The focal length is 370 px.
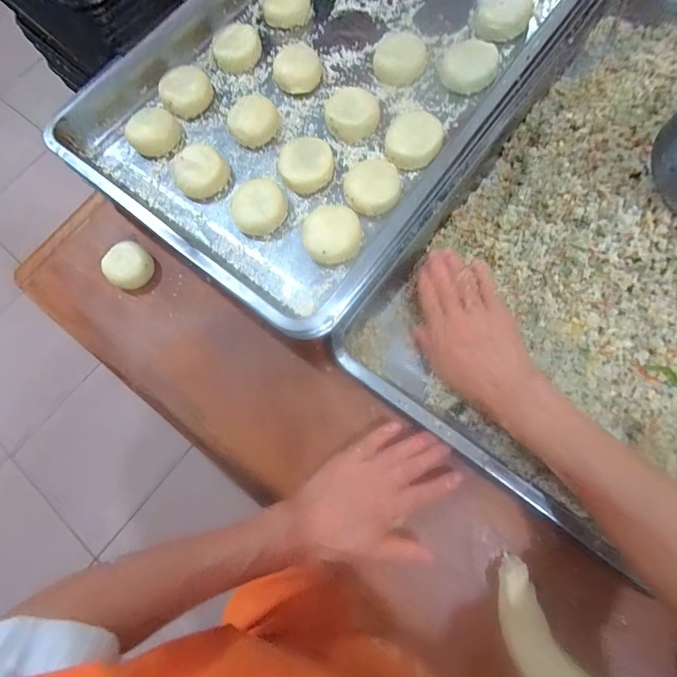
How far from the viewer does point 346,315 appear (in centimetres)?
37.0

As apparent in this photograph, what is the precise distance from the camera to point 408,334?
396 mm

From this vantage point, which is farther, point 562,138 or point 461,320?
point 562,138

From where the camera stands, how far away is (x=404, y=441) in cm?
34.4

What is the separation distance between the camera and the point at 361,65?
45.7cm

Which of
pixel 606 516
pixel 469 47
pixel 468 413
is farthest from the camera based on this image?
pixel 469 47

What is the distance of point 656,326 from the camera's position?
0.994 ft

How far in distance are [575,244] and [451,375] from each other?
0.159 meters

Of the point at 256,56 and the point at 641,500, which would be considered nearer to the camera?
the point at 641,500

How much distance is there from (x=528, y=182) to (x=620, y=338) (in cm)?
20.4

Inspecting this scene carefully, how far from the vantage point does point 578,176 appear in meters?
0.360

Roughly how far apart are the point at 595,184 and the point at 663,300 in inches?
4.73

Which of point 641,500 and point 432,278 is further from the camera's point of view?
point 432,278

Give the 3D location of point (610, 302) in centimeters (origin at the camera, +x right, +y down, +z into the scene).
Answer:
(22.8, -3.0, 31.3)

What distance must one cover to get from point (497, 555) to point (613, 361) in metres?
0.196

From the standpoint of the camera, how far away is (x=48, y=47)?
397mm

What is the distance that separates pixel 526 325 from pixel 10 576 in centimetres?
171.2

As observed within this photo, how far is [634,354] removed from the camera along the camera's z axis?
302 mm

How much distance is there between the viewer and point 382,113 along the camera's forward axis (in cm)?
43.4

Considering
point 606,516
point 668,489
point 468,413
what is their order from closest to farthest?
point 668,489, point 606,516, point 468,413

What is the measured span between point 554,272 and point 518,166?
165 mm

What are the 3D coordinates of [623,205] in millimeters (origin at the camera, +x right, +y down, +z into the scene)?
(245, -114, 320)

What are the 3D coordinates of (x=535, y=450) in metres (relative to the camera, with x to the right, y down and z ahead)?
(0.152, 0.086, 0.288)
